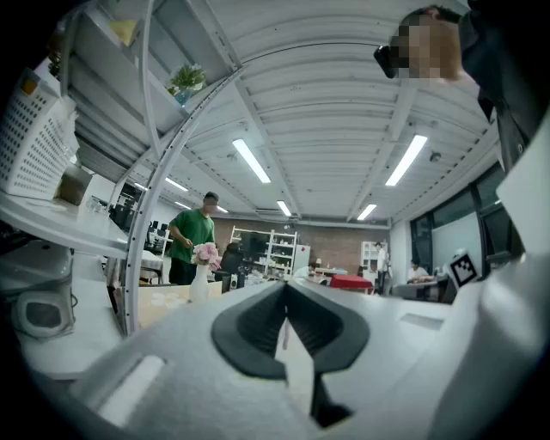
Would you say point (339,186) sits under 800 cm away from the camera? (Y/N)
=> Y.
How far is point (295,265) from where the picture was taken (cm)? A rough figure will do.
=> Approximately 460 cm.
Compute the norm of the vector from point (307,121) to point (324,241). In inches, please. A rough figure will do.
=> Approximately 172 in.
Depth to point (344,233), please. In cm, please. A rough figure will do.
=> Approximately 497 cm.
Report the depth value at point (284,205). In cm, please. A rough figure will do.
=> Approximately 395 cm.
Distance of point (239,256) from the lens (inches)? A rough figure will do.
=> Approximately 74 in.
